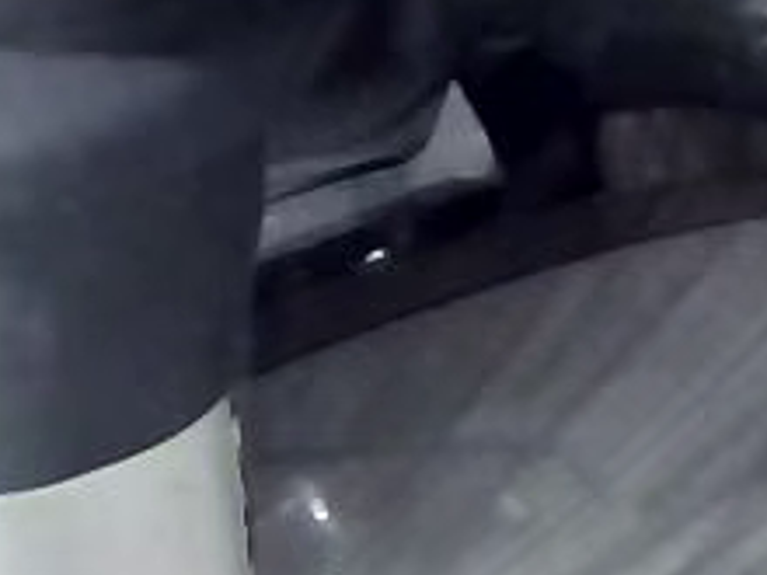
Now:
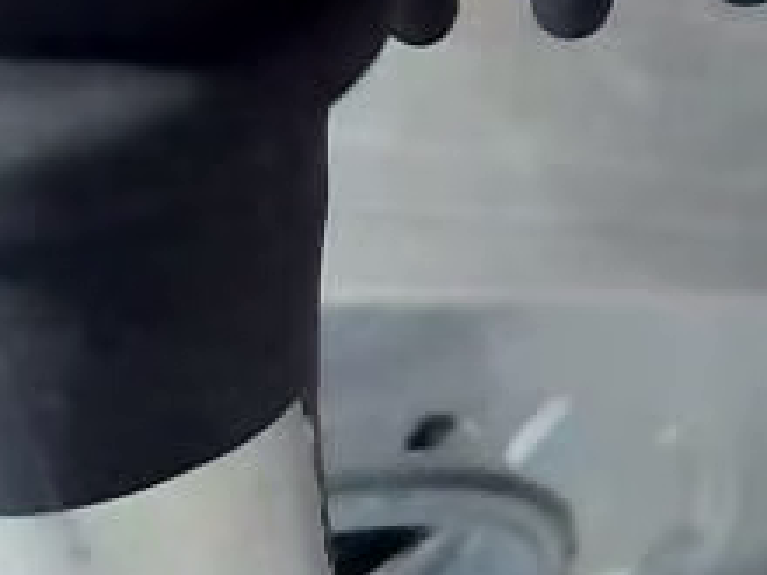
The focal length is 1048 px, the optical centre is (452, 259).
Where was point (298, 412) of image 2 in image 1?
on the gripper
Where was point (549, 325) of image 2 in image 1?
moved
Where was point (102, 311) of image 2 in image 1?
on the gripper
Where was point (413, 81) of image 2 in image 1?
out of view
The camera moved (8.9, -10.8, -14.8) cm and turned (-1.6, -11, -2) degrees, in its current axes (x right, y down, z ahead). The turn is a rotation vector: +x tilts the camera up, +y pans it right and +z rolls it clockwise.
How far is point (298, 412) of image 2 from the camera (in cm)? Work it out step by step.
In image 1: it moves with the camera, so can't triangulate
Depth by eye ≈ 6.7 cm
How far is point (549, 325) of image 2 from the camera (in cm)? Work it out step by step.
In image 1: it moved, so can't triangulate
Depth by eye ≈ 33.2 cm
